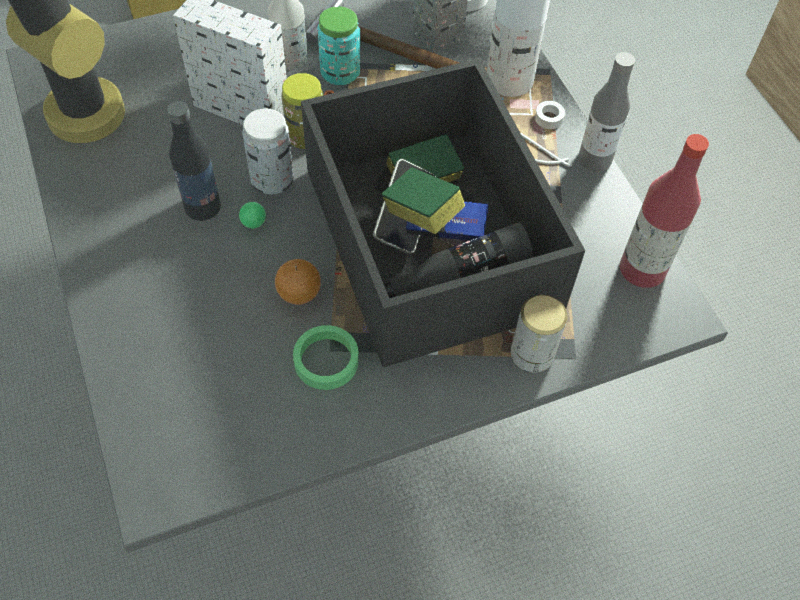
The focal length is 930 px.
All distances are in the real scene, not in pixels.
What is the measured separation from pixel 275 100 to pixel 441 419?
24.55 inches

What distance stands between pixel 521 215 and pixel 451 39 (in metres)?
0.46

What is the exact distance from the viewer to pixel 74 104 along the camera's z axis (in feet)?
5.17

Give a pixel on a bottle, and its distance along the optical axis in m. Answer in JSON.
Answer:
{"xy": [607, 117], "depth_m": 1.500}

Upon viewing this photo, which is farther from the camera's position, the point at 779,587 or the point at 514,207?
the point at 779,587

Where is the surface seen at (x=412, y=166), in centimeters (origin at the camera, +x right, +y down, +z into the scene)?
(2.0, -21.7, 151.9)

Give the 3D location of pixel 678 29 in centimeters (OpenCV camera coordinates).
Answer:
(84.9, -82.5, 284.3)

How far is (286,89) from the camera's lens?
1532mm

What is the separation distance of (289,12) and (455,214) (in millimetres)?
526

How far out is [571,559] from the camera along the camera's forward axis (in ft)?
6.46

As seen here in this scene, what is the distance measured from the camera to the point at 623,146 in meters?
2.59

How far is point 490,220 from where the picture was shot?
1545 mm

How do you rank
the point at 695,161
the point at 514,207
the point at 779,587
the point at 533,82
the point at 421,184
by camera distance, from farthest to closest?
the point at 779,587 > the point at 533,82 > the point at 514,207 > the point at 421,184 > the point at 695,161

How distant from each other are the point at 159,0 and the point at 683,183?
194.4 cm

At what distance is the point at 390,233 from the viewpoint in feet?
4.82

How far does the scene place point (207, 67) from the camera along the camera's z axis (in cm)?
156.4

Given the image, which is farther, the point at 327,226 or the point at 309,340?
the point at 327,226

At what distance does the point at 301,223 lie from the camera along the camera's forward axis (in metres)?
1.54
